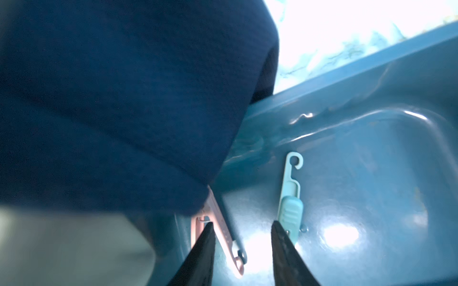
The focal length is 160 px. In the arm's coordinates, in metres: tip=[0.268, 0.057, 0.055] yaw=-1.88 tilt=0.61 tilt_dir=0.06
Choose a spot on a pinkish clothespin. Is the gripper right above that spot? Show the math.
Pinkish clothespin: pixel (223, 235)
Spot straight below the gripper: (250, 209)
Offset right in the picture ≈ -0.018 m
Offset up in the picture ≈ -0.015 m
Picture right, in the arm's axes = (cos(yaw), sin(yaw)) = (cos(-1.88), sin(-1.88)) = (-0.304, -0.953)
Picture up, in the arm's axes = (-sin(yaw), cos(yaw)) = (0.953, -0.304)
Move = offset right · picture right + offset up · picture up = -0.018 · (-0.304, -0.953) + (-0.015) · (0.953, -0.304) = (-0.009, 0.022) m
New position = tip + move = (0.268, 0.057) + (-0.009, 0.022) = (0.259, 0.079) m
Distance to move = √((-0.009)² + 0.022²) = 0.024 m
Lined up (within 0.02 m)? 0.024 ≥ 0.02, so no
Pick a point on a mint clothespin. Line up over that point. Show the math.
Mint clothespin: pixel (290, 198)
Spot straight below the gripper: (250, 209)
Offset right in the picture ≈ 0.031 m
Offset up in the picture ≈ 0.014 m
Picture right, in the arm's axes = (cos(yaw), sin(yaw)) = (cos(-1.88), sin(-1.88)) = (-0.304, -0.953)
Picture up, in the arm's axes = (-sin(yaw), cos(yaw)) = (0.953, -0.304)
Move = offset right · picture right + offset up · picture up = 0.031 · (-0.304, -0.953) + 0.014 · (0.953, -0.304) = (0.004, -0.034) m
New position = tip + move = (0.268, 0.057) + (0.004, -0.034) = (0.272, 0.023) m
Distance to move = √(0.004² + (-0.034)²) = 0.034 m
Lined up already (within 0.02 m)? 0.034 ≥ 0.02, so no
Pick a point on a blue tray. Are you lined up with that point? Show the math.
Blue tray: pixel (371, 198)
Spot straight below the gripper: (250, 209)
Offset right in the picture ≈ 0.088 m
Offset up in the picture ≈ 0.013 m
Picture right, in the arm's axes = (cos(yaw), sin(yaw)) = (cos(-1.88), sin(-1.88)) = (-0.304, -0.953)
Picture up, in the arm's axes = (-sin(yaw), cos(yaw)) = (0.953, -0.304)
Move = offset right · picture right + offset up · picture up = 0.088 · (-0.304, -0.953) + 0.013 · (0.953, -0.304) = (-0.014, -0.088) m
New position = tip + move = (0.268, 0.057) + (-0.014, -0.088) = (0.254, -0.031) m
Distance to move = √((-0.014)² + (-0.088)²) = 0.089 m
Lined up (within 0.02 m)? 0.089 ≥ 0.02, so no
